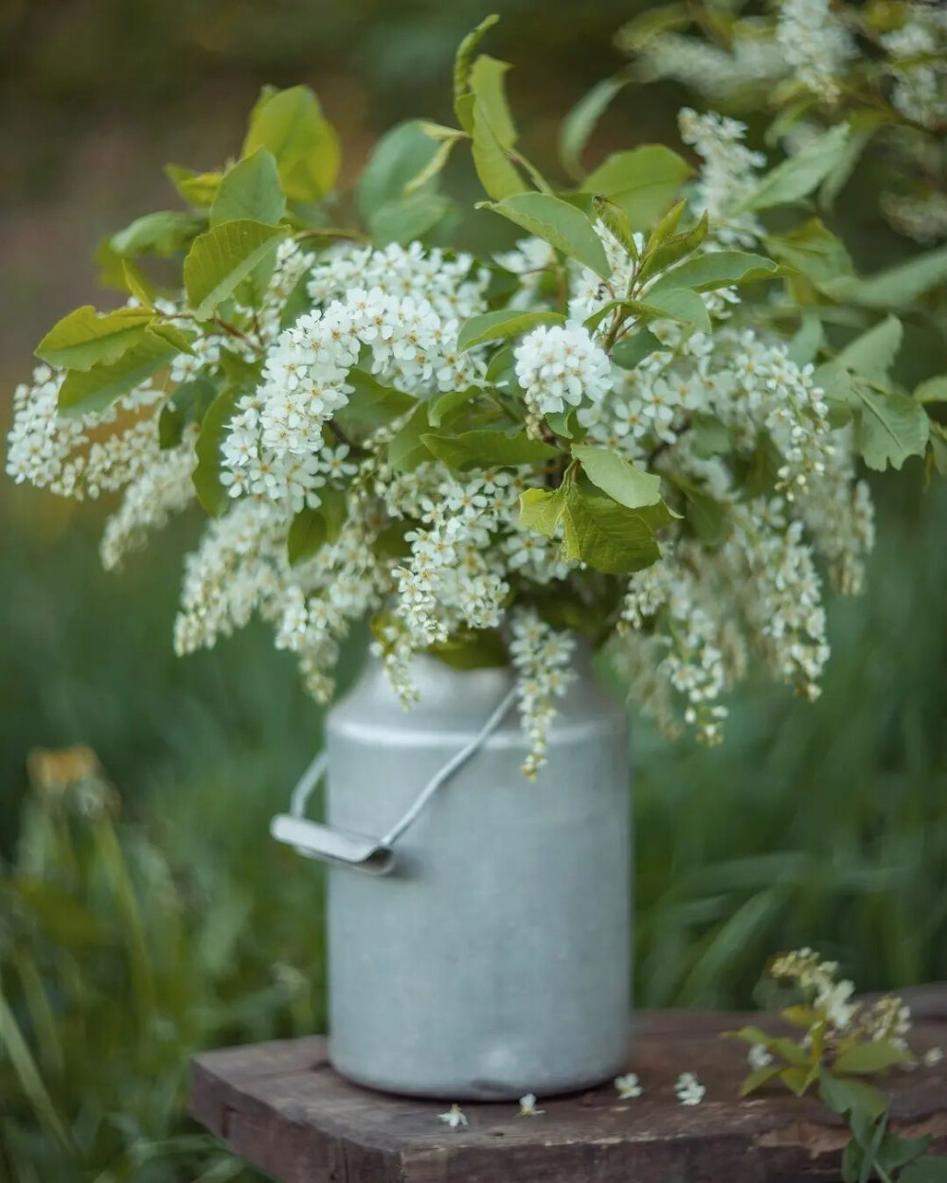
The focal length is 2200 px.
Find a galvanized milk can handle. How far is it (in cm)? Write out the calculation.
Position in the image: (363, 843)
Opposite edges: (296, 848), (514, 699)
Span in the image = √((514 - 296)² + (848 - 699)²) = 264 px
True span ≈ 12.9 cm
Depth = focal length × true span / span in the image = 2200 × 12.9 / 264 = 107.5 cm
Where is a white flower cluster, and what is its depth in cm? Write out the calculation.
Position in the image: (323, 388)
Opposite edges: (226, 478), (477, 289)
Span in the image = √((477 - 226)² + (478 - 289)²) = 314 px
True span ≈ 13.6 cm
Depth = focal length × true span / span in the image = 2200 × 13.6 / 314 = 95.3 cm
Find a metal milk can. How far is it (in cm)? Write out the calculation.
Position in the image: (476, 888)
Opposite edges: (458, 671), (491, 1097)
Span in the image = √((491 - 458)² + (1097 - 671)²) = 427 px
True span ≈ 20.9 cm
Depth = focal length × true span / span in the image = 2200 × 20.9 / 427 = 107.7 cm
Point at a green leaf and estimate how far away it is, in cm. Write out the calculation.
Position in the image: (488, 449)
Opposite edges: (421, 441), (559, 450)
Span in the image = √((559 - 421)² + (450 - 441)²) = 138 px
True span ≈ 6.0 cm
Depth = focal length × true span / span in the image = 2200 × 6.0 / 138 = 95.7 cm
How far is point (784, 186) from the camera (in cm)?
105.7
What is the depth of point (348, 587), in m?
1.02
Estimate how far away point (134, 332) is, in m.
0.98
